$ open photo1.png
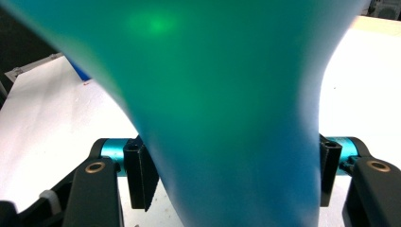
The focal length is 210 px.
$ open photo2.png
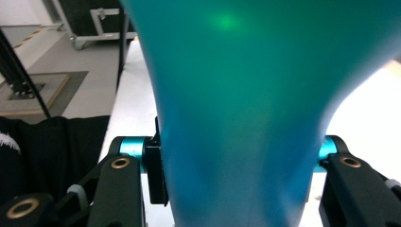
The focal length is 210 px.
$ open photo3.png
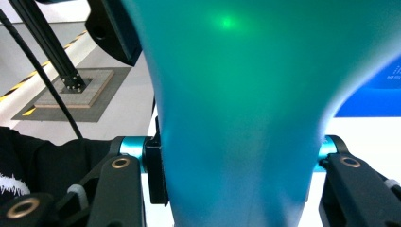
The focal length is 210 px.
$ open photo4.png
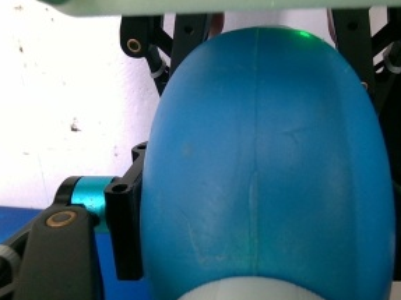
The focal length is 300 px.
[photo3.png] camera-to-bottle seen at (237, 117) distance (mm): 52
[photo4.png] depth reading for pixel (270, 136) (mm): 61
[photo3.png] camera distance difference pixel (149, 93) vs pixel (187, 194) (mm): 1565
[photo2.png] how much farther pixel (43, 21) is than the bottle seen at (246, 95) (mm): 2859
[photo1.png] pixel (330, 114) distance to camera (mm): 182
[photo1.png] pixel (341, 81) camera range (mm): 209
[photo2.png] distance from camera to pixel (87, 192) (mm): 70
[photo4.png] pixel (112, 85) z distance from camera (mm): 264
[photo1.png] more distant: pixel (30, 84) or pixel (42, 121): pixel (30, 84)
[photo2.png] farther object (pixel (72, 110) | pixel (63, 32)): pixel (63, 32)
